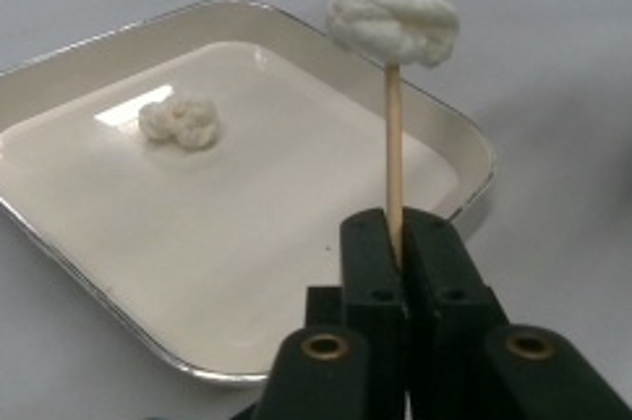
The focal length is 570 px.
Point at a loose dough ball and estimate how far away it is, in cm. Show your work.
Location: (184, 123)
Edge pixels: (138, 116), (219, 128)
Size in pixels = sqrt((219 - 138)**2 + (128 - 116)**2) = 82 px
Physical size ~ 2.8 cm
Depth = focal length * physical size / size in pixels = 570 * 2.8 / 82 = 19.5 cm
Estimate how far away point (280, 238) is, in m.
0.189
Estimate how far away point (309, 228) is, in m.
0.195
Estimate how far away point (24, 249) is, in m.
0.171
